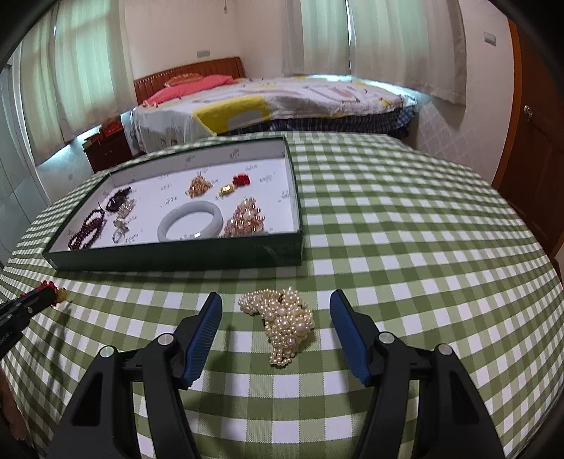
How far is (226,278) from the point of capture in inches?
6.37

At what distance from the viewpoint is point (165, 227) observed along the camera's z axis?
0.206m

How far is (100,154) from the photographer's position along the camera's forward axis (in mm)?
1430

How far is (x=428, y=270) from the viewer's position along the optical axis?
0.148 meters

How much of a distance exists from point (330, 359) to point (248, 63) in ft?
9.982

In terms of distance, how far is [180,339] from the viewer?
0.249 ft

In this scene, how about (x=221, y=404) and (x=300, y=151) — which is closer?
(x=221, y=404)

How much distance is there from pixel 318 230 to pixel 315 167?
0.131 meters

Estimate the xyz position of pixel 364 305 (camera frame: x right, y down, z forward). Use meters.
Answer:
(0.062, 0.043, 0.135)

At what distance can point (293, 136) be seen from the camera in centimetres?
44.7

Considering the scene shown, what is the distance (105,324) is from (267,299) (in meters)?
0.144

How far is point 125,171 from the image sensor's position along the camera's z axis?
30.4 centimetres

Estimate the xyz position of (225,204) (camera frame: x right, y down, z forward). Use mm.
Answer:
(-54, -43, 232)

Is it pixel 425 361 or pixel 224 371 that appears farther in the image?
pixel 224 371

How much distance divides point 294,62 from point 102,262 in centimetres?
218.4

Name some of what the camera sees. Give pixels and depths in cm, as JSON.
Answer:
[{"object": "bed", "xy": [282, 106], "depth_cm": 56.2}]

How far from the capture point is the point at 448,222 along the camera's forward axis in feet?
0.611

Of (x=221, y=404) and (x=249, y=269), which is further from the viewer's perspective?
(x=249, y=269)
